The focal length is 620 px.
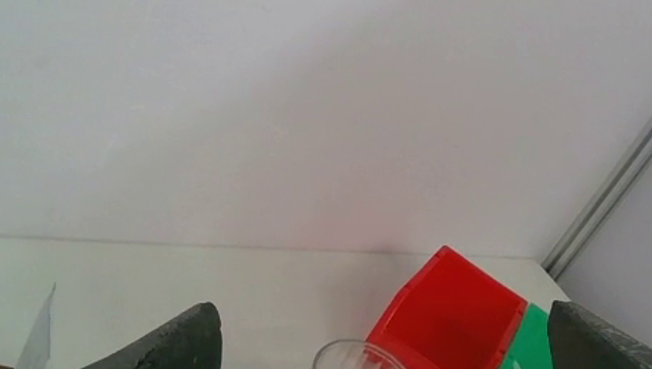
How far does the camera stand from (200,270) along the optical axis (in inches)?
24.96

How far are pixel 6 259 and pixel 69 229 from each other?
0.194 ft

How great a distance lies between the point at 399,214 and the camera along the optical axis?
30.08 inches

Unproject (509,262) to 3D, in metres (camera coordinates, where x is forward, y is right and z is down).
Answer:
(0.916, 0.281, 0.119)

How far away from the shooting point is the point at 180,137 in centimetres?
57.9

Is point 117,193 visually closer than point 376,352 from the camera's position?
No

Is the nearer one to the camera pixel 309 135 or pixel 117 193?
pixel 117 193

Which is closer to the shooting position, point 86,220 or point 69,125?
point 69,125

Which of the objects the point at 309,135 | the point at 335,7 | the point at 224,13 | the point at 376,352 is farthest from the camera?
the point at 309,135

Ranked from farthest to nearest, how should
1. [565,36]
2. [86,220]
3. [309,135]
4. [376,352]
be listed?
[565,36], [309,135], [86,220], [376,352]

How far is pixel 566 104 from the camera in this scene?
76.0 centimetres

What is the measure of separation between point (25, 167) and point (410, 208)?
0.421 m

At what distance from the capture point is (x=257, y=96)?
0.584 m

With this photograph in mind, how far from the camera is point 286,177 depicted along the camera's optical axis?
65.5 centimetres

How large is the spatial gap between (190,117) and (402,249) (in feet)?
1.170

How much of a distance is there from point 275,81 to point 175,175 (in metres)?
0.130

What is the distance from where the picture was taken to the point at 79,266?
0.578 m

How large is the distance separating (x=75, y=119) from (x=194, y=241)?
18.3 cm

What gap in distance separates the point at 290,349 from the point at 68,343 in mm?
193

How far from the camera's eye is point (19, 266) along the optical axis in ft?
1.808

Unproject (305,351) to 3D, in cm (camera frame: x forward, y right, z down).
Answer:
(59.5, -2.0, 16.3)

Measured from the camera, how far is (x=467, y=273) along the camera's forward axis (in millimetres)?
694

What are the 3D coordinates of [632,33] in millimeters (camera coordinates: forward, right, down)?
(726, 370, -182)
